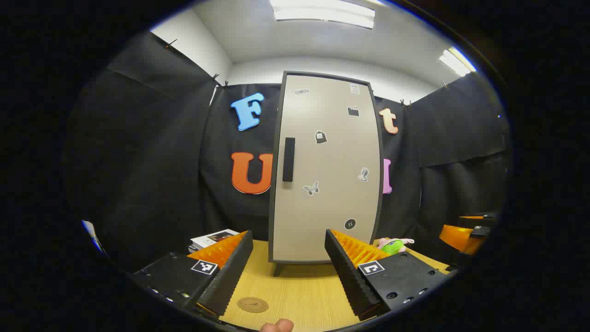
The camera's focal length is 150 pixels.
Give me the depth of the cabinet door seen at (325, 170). 46.7 centimeters.
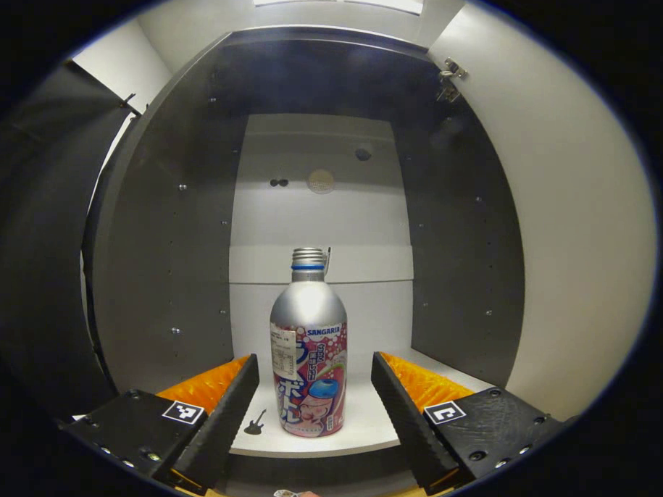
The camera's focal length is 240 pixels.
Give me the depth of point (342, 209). 42.8 centimeters.
